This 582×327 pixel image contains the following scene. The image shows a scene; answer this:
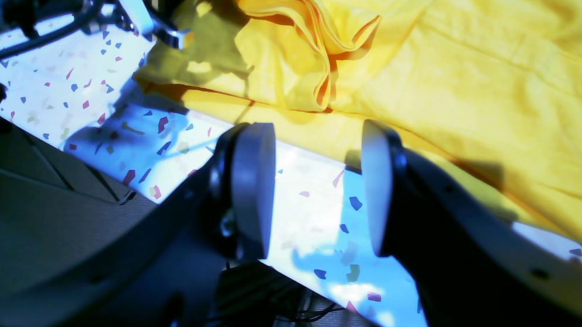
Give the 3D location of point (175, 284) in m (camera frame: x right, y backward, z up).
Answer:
(-0.024, -0.069, -0.025)

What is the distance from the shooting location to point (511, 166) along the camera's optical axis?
0.192 meters

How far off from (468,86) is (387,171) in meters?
0.166

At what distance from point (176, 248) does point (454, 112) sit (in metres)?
0.203

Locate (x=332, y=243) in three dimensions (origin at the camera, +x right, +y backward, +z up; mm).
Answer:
(32, -250, -62)

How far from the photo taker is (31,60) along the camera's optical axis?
1.305ft

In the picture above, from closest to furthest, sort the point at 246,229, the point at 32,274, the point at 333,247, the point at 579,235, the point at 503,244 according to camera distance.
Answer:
the point at 503,244
the point at 246,229
the point at 579,235
the point at 333,247
the point at 32,274

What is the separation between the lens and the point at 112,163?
335 mm

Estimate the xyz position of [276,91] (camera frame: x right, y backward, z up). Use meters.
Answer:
(-0.012, -0.274, 0.062)

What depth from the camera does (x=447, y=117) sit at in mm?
212

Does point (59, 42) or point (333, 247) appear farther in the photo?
point (59, 42)

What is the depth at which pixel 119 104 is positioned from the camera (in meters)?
0.341

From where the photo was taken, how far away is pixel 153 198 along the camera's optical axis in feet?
1.022

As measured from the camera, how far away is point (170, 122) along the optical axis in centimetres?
31.7

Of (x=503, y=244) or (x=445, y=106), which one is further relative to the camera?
(x=445, y=106)

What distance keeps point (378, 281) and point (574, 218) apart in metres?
0.130

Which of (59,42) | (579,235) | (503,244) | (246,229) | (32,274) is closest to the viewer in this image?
(503,244)

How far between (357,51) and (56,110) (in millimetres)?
336

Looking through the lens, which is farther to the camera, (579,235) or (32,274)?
(32,274)

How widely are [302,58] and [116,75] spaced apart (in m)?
0.212

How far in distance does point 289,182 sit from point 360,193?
59mm

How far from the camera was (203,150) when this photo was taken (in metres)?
0.300

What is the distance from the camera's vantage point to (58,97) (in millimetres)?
372
